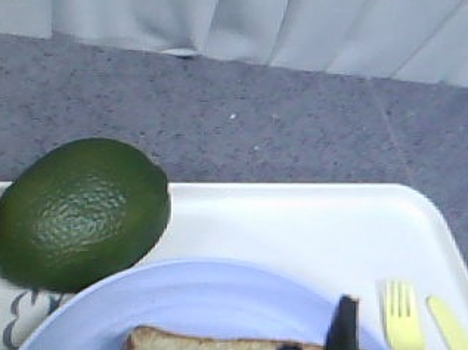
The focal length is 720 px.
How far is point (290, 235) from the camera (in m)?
0.443
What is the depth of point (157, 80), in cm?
46.0
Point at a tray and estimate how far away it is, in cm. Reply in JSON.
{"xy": [338, 238], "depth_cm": 46.1}
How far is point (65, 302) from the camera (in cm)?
35.4
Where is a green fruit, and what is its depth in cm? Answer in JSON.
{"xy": [86, 210], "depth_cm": 31.8}
